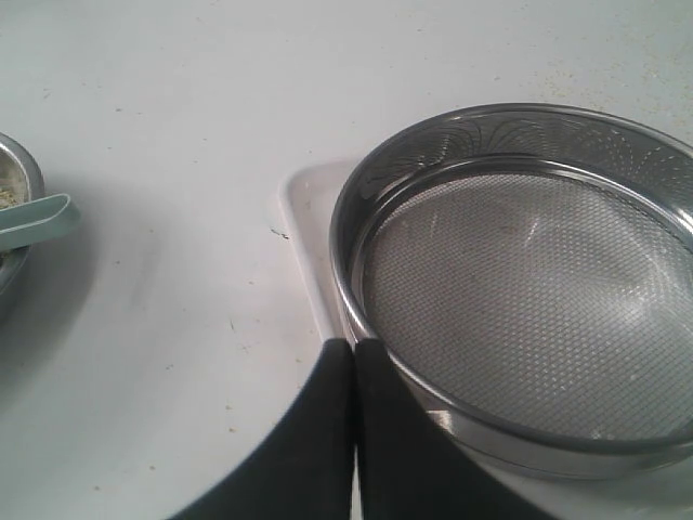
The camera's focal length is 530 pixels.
> To extend this photo's scene beyond the pale green handle at [38, 213], continuing away from the gripper, should I add canvas on the left or right edge?
Left.
> If you stood opposite the camera facing the lens, which side is the pale green handle at [38, 213] on, right or left?
Right.
